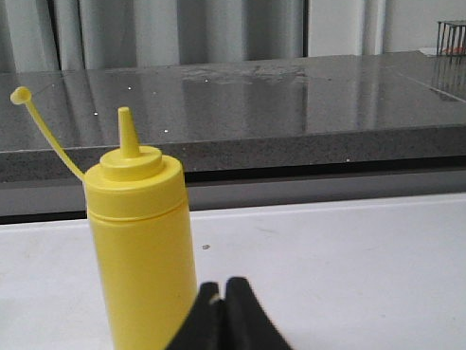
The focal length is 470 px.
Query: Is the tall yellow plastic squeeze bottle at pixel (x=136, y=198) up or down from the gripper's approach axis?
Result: The gripper should go down.
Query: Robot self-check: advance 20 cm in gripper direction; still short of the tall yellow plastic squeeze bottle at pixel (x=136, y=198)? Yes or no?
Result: no
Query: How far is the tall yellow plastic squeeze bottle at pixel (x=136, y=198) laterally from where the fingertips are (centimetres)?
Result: 5.4 cm left, approximately.
